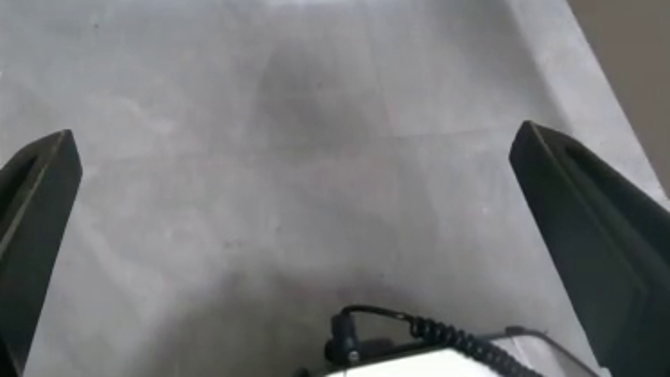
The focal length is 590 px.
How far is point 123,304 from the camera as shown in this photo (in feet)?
2.341

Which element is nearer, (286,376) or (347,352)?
(347,352)

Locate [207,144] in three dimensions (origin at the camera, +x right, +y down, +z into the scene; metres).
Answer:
(-0.176, -0.061, 0.791)

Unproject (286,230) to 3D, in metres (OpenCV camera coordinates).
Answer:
(-0.068, 0.057, 0.800)

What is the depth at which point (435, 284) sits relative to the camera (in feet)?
2.794

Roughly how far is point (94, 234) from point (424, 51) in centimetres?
56.2

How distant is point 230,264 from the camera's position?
0.767 metres

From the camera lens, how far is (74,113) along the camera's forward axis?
0.743m

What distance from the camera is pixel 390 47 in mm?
913

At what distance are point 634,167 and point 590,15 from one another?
0.891 ft

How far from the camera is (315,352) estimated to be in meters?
0.776

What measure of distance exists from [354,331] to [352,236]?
25.0cm

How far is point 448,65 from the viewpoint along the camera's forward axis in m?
0.937

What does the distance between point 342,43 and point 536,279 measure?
448mm

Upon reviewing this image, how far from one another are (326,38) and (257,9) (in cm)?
11.1

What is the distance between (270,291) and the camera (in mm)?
776

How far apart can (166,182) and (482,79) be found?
51.5cm

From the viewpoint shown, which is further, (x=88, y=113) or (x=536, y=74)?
(x=536, y=74)

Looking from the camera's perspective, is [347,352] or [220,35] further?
[220,35]

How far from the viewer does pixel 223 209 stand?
779 mm

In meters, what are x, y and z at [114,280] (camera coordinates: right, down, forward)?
(-0.280, 0.117, 0.716)
